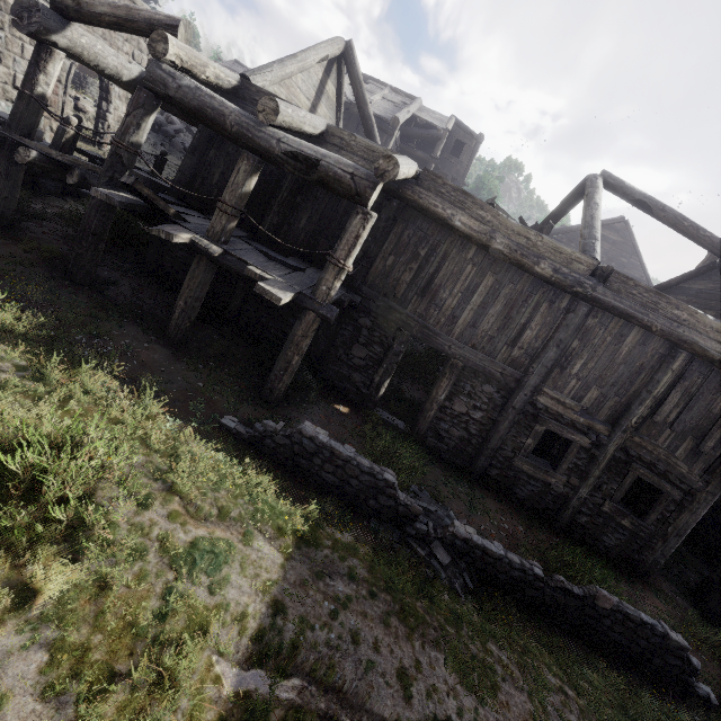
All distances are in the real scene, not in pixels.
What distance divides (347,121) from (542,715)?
23646 millimetres

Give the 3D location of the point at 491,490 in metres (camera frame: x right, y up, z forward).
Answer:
(3.35, -3.32, 9.20)

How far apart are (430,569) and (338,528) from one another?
1.55m

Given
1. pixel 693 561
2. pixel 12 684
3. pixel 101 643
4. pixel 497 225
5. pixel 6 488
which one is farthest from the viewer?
pixel 693 561

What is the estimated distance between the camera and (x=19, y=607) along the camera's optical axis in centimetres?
290

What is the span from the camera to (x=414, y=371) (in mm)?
12922

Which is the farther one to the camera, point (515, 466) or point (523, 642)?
point (515, 466)

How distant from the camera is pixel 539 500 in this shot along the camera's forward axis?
915cm

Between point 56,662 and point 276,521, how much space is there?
2.44 metres

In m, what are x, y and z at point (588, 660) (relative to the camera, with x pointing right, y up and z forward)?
(3.65, -4.80, 5.77)

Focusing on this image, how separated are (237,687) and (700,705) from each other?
817 cm

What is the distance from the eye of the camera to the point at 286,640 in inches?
146

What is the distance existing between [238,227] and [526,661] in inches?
393

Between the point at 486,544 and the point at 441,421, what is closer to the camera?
the point at 486,544

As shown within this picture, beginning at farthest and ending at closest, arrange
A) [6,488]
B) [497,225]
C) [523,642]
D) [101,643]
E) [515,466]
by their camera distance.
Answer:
1. [515,466]
2. [497,225]
3. [523,642]
4. [6,488]
5. [101,643]

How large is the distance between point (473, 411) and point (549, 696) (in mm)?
5280

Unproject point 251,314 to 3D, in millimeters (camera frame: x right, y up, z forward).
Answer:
(-2806, 1178, 9305)

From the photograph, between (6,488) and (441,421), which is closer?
(6,488)

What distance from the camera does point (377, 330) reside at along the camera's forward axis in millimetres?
8875

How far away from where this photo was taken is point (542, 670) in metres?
5.02

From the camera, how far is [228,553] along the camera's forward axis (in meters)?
4.12

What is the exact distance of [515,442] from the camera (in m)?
8.92

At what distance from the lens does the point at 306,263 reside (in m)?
8.52
